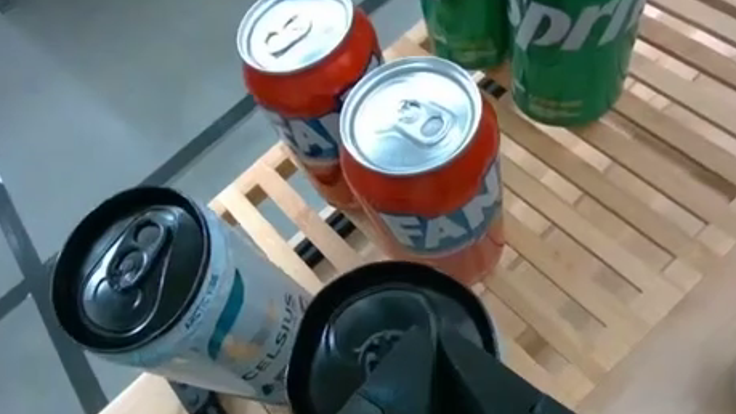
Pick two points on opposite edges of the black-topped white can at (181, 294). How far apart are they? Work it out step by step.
True size ≈ 5.2 cm
Edges: (158, 373), (208, 210)
Size in pixels = √((208 − 158)² + (373 − 210)²) = 170 px
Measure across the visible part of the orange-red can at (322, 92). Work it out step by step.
True size ≈ 5.9 cm
Edges: (275, 125), (379, 54)
Size in pixels = √((379 − 275)² + (125 − 54)²) = 126 px
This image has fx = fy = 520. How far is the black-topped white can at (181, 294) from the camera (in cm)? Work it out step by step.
Distance = focal length × true size / size in pixels = 520 × 5.2 / 170 = 15.9 cm
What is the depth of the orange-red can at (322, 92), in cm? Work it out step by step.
Distance = focal length × true size / size in pixels = 520 × 5.9 / 126 = 24.3 cm
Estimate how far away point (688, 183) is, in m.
0.28
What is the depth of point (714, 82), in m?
0.31
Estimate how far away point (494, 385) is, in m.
0.08
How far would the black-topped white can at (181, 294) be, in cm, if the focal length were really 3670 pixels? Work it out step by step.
Distance = focal length × true size / size in pixels = 3670 × 5.2 / 170 = 112.3 cm
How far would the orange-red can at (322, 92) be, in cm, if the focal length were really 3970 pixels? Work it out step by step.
Distance = focal length × true size / size in pixels = 3970 × 5.9 / 126 = 185.9 cm
